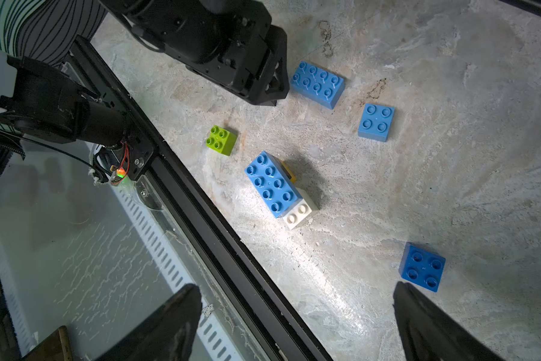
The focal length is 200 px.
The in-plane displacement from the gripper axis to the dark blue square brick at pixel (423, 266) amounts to 4.9 in to the right and 2.8 in down.
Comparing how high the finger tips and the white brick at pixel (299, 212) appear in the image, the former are lower.
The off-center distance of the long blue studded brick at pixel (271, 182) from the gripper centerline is 1.0 in to the left.
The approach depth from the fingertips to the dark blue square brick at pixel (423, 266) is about 3.1 in.
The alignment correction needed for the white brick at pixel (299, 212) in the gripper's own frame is 0.2 in to the right and 1.6 in down.
